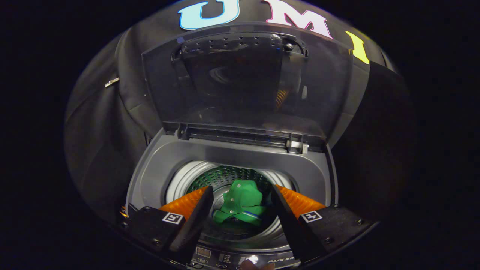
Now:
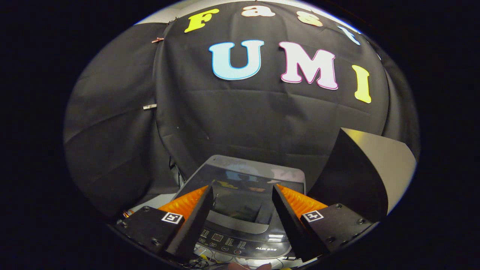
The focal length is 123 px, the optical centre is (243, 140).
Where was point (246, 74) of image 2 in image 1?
[222, 21]
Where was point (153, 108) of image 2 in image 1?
[115, 82]
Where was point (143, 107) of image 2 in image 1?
[104, 85]
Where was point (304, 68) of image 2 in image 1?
[293, 18]
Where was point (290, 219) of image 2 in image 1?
on the gripper
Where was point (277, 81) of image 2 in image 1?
[261, 26]
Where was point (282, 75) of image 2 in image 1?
[268, 20]
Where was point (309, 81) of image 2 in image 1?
[301, 29]
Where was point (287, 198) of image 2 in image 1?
on the gripper
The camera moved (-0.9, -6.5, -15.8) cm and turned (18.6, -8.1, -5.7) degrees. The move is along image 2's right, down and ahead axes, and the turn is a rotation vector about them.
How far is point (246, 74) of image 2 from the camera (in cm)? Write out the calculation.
Same point in image 1: (222, 21)
Lens distortion: too large to triangulate
Estimated depth ≈ 58.2 cm
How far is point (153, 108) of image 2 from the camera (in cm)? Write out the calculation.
Same point in image 1: (115, 82)
Lens distortion: too large to triangulate
Estimated depth ≈ 72.1 cm
